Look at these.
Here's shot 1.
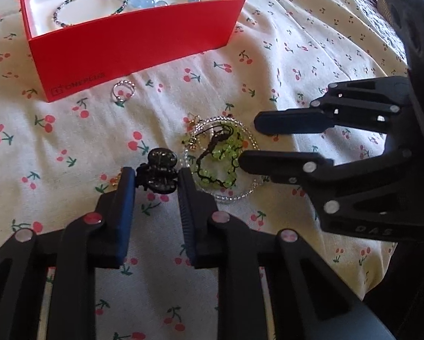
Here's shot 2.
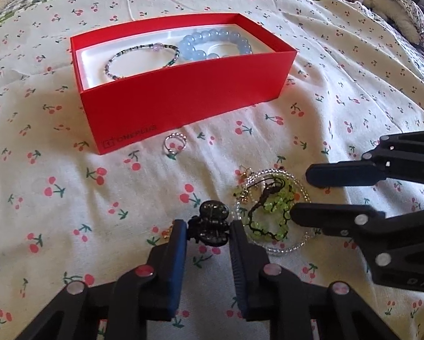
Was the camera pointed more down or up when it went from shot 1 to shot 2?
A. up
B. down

A.

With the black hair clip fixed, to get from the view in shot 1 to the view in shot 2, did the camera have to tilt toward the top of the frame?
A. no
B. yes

B.

